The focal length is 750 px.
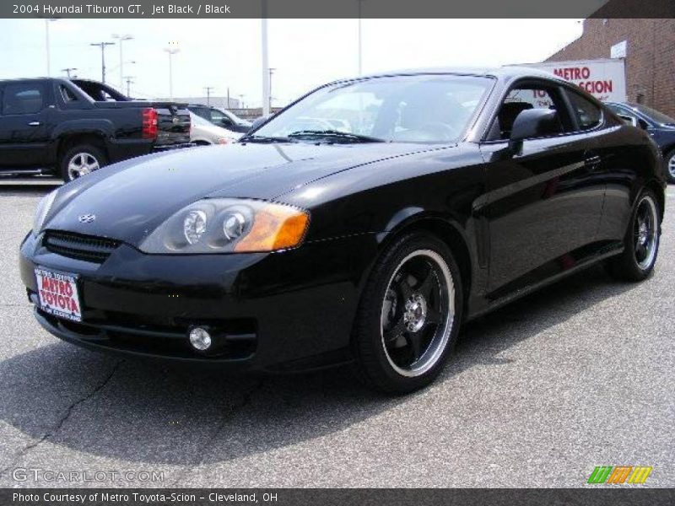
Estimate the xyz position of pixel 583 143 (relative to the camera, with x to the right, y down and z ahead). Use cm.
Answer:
(143, -64, 437)

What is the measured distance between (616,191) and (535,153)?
1.09 metres

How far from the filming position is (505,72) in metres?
4.13

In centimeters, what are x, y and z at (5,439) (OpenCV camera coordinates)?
(-119, 67, 269)

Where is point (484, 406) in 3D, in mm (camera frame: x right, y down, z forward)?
(596, 620, 3035)

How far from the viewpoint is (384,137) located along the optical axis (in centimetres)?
369

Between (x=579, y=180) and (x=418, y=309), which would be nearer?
(x=418, y=309)

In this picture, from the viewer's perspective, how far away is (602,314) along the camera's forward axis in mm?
4418

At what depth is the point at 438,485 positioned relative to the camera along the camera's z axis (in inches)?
94.3

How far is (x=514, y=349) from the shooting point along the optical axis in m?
3.78

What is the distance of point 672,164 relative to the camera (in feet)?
43.7

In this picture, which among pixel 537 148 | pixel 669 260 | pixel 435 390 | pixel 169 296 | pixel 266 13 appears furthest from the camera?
pixel 266 13

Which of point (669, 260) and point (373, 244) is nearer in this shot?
point (373, 244)

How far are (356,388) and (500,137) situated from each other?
4.88 feet

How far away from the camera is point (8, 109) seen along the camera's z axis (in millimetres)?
11227

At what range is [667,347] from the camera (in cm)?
379

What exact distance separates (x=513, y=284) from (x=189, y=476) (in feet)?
6.52

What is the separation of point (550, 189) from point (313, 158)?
1.42 meters

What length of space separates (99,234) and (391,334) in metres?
1.24

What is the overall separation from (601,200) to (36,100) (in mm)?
9220

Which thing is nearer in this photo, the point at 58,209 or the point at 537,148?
the point at 58,209

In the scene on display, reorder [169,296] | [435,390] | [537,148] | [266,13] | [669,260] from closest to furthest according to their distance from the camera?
[169,296] → [435,390] → [537,148] → [669,260] → [266,13]

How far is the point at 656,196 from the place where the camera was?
538cm
